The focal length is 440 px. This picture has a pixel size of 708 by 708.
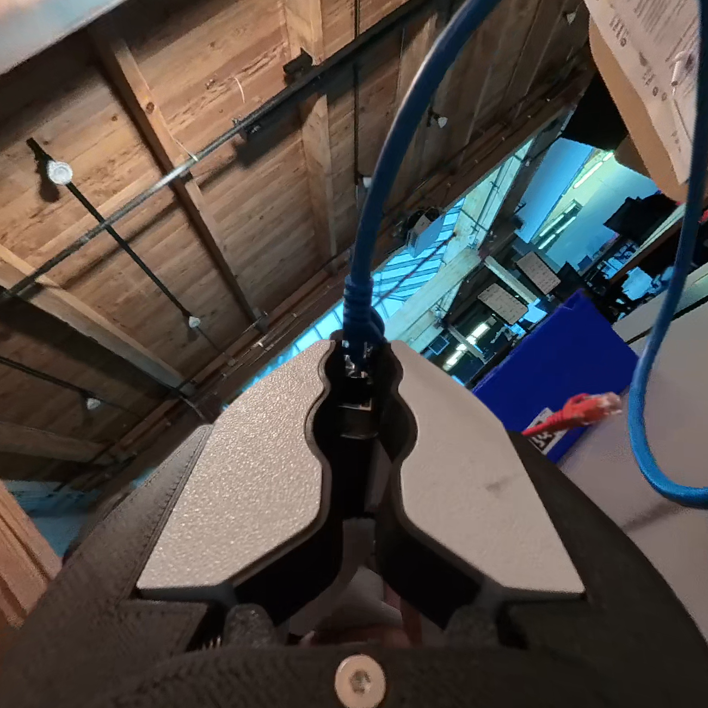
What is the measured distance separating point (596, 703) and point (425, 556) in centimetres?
2.7

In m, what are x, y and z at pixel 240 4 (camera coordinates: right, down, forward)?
(-0.696, -2.143, 2.864)

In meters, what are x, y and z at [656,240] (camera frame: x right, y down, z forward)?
(1.265, -0.461, 1.845)

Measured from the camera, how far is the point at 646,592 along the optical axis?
6.1cm

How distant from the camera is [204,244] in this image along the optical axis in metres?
4.209

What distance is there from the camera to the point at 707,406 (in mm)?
270

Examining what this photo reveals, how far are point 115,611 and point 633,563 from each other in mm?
76

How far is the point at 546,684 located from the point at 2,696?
0.064m

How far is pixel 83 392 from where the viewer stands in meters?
4.286

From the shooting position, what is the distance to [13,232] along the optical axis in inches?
111.23

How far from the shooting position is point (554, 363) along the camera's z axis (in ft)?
1.445

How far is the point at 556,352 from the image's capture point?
443 millimetres

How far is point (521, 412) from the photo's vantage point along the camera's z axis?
1.393 ft

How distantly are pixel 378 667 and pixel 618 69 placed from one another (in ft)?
1.795

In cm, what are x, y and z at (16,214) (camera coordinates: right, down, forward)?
(-206.2, -83.2, 277.2)

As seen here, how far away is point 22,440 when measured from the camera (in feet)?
12.825
